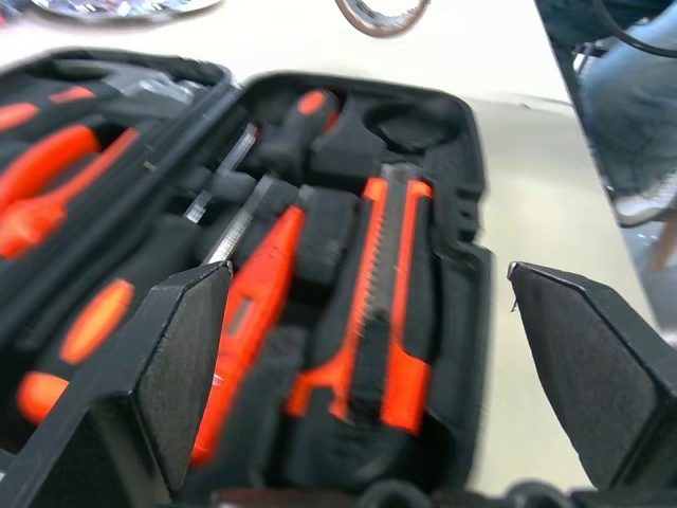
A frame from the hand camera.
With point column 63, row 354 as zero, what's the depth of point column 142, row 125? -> Roughly 9 centimeters.
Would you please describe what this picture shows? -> An open black case of orange and black hand tools lies between the dark fingers of a gripper, with a roll of tape behind it and part of a person in jeans in the background.
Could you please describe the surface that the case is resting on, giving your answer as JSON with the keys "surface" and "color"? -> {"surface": "table", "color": "white"}
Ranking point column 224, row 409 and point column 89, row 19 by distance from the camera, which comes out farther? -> Point column 89, row 19.
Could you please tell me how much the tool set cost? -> I'm sorry, but the photo can't show what the tool set cost.
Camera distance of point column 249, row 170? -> Roughly 22 centimeters.
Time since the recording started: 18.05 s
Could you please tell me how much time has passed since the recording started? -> 18.05 s have passed since the recording started.
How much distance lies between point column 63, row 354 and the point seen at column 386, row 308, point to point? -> Roughly 10 centimeters.
